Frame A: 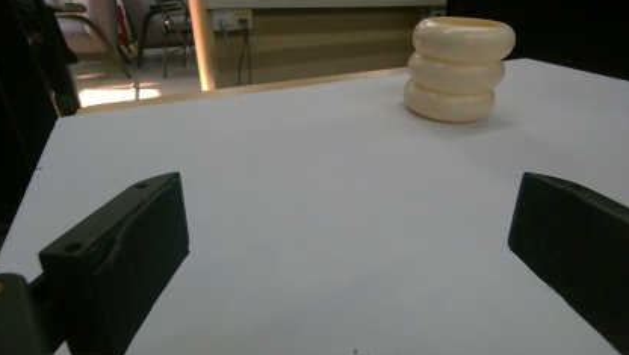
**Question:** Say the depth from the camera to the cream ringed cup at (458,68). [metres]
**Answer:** The camera is separated from the cream ringed cup at (458,68) by 0.336 metres.

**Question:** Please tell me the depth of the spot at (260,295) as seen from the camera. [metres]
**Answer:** The range from the camera to the spot at (260,295) is 0.173 metres.

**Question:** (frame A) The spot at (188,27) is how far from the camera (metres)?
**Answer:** The camera is separated from the spot at (188,27) by 2.979 metres.

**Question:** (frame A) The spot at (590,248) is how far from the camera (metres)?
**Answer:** In camera coordinates, the spot at (590,248) has a depth of 0.075 metres.

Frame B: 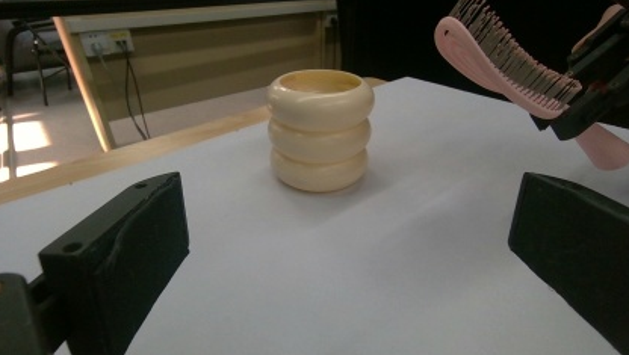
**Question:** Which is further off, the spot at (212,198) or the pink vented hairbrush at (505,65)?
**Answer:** Looking at the spot at (212,198) and the pink vented hairbrush at (505,65), the one further back is the spot at (212,198).

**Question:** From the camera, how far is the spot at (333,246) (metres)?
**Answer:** The spot at (333,246) is at a depth of 0.270 metres.

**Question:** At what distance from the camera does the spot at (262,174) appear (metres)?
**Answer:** The picture puts the spot at (262,174) at a depth of 0.363 metres.

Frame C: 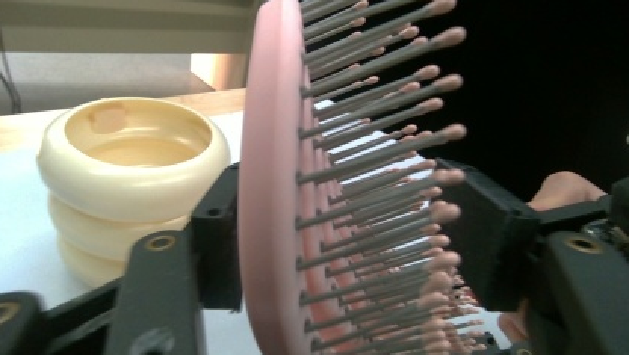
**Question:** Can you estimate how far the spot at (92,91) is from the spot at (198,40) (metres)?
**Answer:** In the real scene, the spot at (198,40) and the spot at (92,91) are separated by 0.650 metres, point to point.

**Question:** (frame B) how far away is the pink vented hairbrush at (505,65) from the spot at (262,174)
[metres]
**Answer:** The distance separating the spot at (262,174) and the pink vented hairbrush at (505,65) is roughly 0.246 metres.

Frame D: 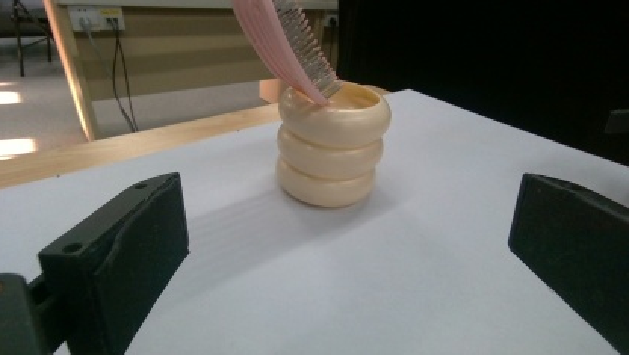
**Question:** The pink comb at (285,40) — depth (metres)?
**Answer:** The pink comb at (285,40) lies at roughly 0.214 metres from the camera.

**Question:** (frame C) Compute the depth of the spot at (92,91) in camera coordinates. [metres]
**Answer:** The range from the camera to the spot at (92,91) is 1.699 metres.

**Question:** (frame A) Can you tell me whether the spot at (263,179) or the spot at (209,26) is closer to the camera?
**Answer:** Out of the spot at (263,179) and the spot at (209,26), closest to the camera is the spot at (263,179).

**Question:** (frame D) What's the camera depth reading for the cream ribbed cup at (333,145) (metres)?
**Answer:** The cream ribbed cup at (333,145) has a depth from the camera of 0.277 metres.

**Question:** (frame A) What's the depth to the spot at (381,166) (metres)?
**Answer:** The spot at (381,166) appears at a camera distance of 0.290 metres.

